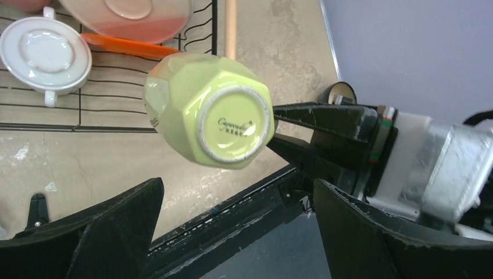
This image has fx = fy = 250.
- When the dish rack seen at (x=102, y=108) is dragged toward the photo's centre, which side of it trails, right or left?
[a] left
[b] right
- [a] left
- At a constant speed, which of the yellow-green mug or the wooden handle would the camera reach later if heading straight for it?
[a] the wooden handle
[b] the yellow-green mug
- [a] the wooden handle
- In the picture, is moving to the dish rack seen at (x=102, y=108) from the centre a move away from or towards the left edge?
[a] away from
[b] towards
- [b] towards
